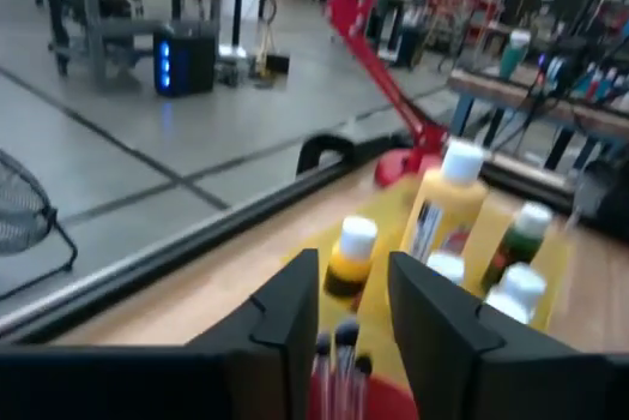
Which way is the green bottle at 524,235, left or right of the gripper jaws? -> right
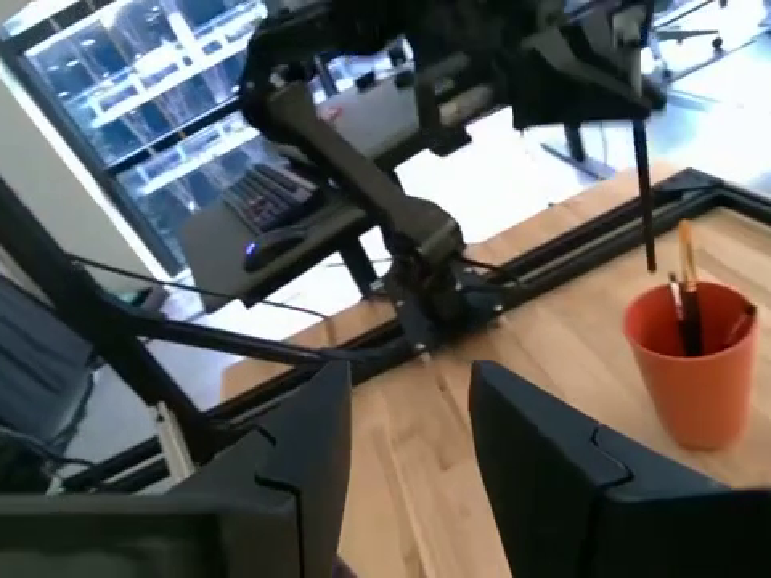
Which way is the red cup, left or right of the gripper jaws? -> right
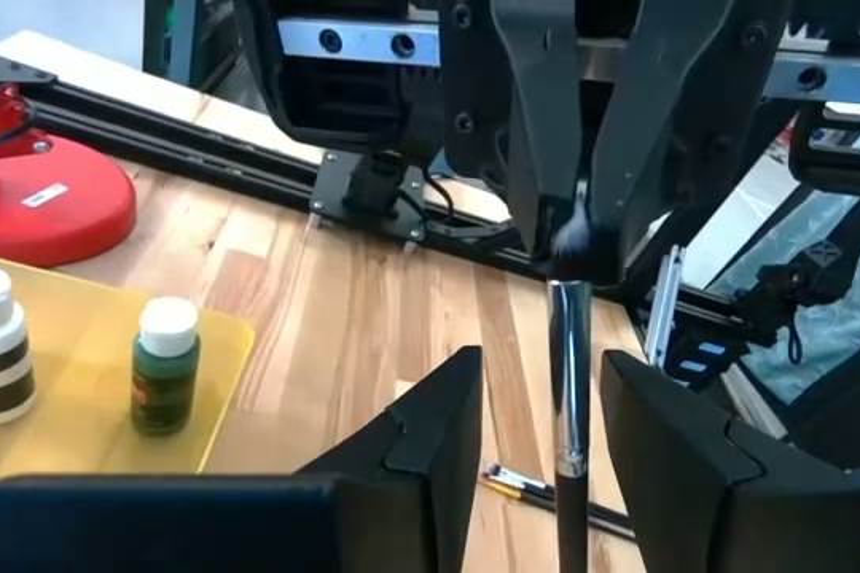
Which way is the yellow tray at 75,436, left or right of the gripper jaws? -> left
